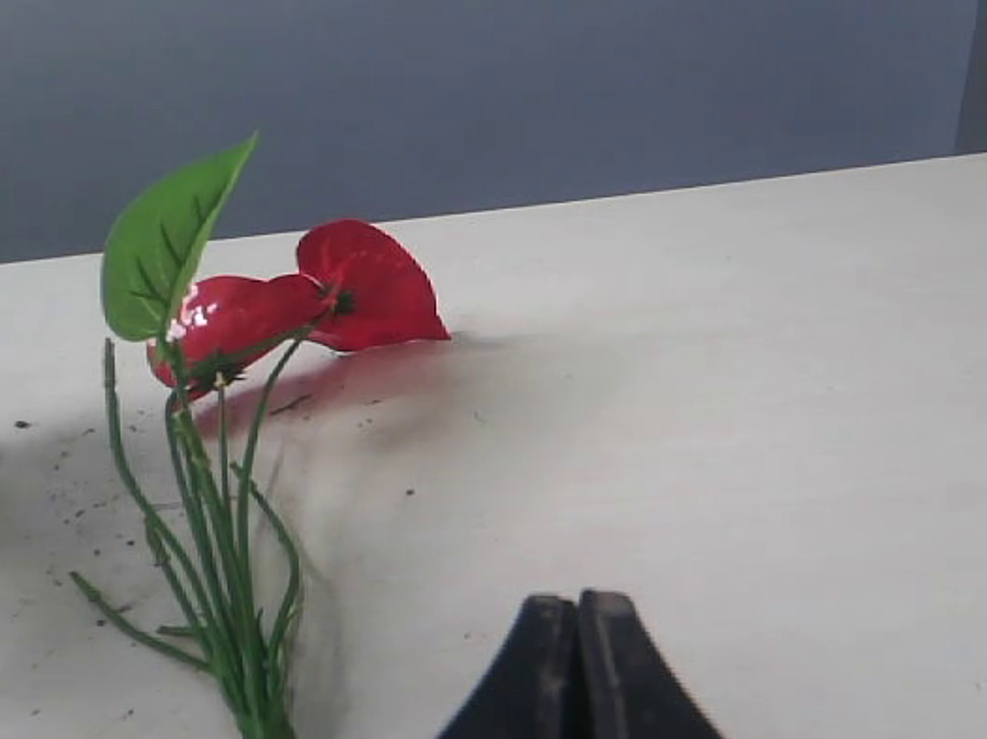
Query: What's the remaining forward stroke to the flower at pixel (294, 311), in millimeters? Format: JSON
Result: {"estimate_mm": 343}
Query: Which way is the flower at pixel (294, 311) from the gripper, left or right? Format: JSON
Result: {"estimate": "left"}
